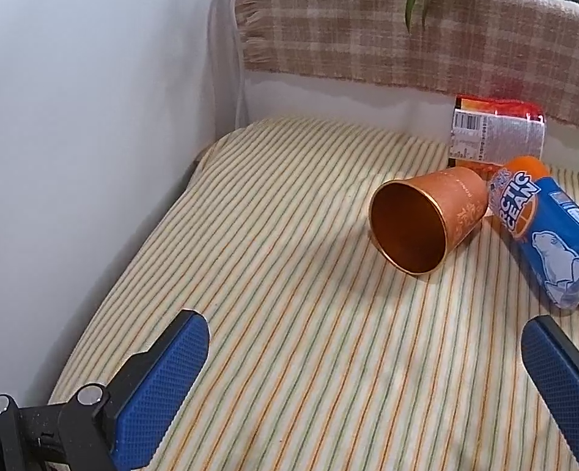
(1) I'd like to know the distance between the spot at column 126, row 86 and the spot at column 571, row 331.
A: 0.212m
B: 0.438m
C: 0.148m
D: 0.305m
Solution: B
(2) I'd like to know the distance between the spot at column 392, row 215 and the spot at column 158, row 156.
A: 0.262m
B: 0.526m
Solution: A
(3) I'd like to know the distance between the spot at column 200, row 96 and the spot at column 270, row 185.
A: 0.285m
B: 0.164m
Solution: B
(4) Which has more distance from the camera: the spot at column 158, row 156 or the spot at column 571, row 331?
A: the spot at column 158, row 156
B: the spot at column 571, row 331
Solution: A
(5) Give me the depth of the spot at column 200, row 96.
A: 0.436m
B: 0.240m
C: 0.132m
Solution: A
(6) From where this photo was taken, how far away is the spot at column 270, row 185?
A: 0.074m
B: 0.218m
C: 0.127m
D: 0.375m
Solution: D
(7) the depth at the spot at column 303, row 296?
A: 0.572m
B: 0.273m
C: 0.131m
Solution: B
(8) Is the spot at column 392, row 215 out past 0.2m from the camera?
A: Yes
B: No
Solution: A
